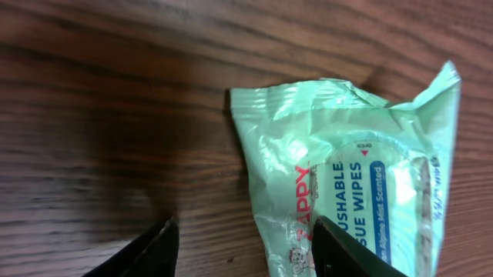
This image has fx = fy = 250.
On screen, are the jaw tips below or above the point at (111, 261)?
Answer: Above
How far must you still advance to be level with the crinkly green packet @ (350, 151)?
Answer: About 18 mm
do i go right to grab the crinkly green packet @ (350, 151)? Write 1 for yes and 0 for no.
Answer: 1
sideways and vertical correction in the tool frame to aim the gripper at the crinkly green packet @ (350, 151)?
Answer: Right by 43 mm, up by 24 mm
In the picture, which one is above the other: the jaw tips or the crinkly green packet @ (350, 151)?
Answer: The crinkly green packet @ (350, 151)
